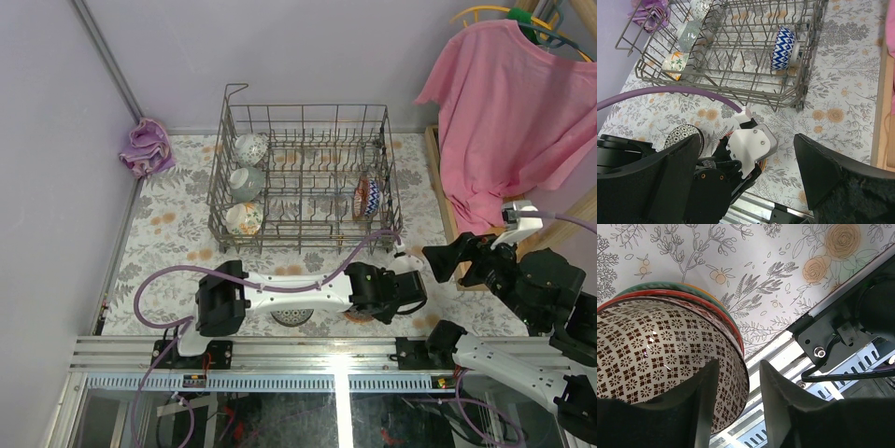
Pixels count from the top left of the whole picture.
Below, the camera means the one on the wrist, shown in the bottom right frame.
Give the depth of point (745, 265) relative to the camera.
8.2in from the camera.
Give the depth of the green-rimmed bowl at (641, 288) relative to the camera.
4.7in from the camera.
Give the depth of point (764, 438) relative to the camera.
11.4in from the camera.
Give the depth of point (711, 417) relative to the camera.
4.5in from the camera.
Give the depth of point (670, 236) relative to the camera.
7.6in from the camera.
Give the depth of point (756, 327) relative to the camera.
9.1in from the camera.
